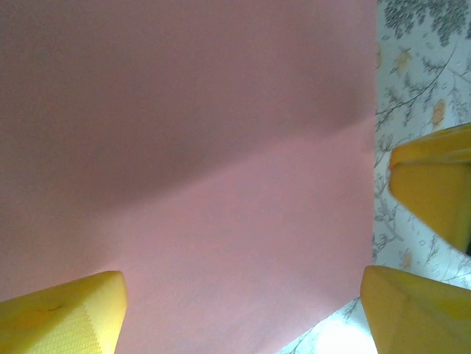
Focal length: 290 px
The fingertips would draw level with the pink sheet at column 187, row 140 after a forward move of 3.9 cm.
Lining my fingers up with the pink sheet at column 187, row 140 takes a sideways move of 2.2 cm left.
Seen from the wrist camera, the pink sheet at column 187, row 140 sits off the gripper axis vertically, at 3.5 cm up.
